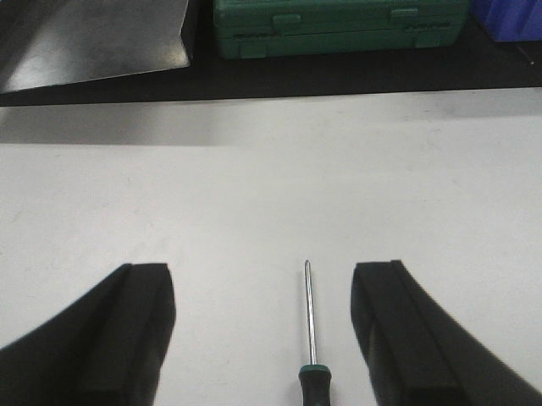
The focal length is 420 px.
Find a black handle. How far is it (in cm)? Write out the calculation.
Position in the image: (315, 376)
Edges: (301, 385), (329, 385)
Apparent span = 329 - 301 = 28 px
Physical span ≈ 2.0 cm
Depth = focal length · physical span / apparent span = 420 · 2.0 / 28 = 30.0 cm
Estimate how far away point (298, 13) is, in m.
0.56
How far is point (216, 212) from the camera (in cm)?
46.4
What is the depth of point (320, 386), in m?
0.32
